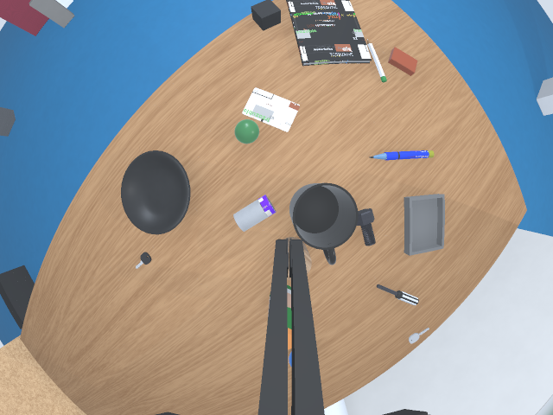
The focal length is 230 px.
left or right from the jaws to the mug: Right
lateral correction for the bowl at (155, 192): Left
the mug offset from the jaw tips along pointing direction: 0.17 meters
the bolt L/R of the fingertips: Right
